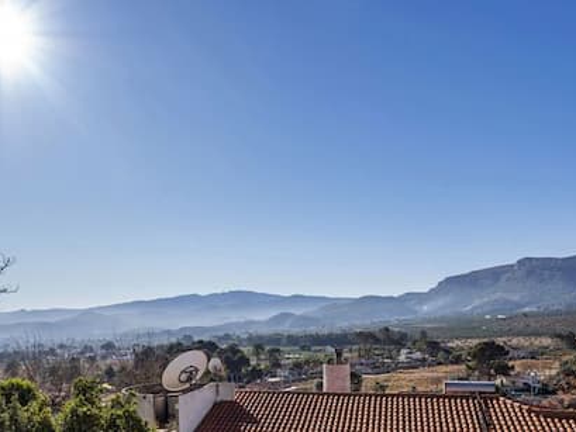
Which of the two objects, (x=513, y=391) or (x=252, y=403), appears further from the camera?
(x=513, y=391)

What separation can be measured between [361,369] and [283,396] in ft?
139

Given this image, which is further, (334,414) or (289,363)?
(289,363)

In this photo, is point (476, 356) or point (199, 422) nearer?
point (199, 422)

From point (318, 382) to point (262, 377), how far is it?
339 inches

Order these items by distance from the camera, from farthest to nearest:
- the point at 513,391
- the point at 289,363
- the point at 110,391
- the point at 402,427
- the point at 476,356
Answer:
the point at 289,363, the point at 476,356, the point at 513,391, the point at 402,427, the point at 110,391

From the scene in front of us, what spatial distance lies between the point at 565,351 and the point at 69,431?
167 ft

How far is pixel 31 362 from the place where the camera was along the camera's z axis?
4977cm

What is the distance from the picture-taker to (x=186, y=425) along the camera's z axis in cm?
984

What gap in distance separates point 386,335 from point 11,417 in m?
77.2

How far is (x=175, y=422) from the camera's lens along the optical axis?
36.5 feet

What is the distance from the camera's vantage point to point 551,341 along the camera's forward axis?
61.5 meters

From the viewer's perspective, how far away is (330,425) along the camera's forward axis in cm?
966

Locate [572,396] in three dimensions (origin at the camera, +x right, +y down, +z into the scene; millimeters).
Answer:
(11212, 7095, 21542)

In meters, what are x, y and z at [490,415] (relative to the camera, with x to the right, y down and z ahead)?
(3.56, 3.50, 9.65)

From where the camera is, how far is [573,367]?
2607cm

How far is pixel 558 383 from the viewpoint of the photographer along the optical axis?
25.0 metres

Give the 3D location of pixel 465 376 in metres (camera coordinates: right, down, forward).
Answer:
(11.97, 10.80, 37.16)

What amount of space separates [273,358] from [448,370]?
21.1 meters

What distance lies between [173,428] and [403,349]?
64305mm

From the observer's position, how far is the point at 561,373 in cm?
2839

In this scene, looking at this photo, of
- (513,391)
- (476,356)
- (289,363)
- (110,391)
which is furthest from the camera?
(289,363)

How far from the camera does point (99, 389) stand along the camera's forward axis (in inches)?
207
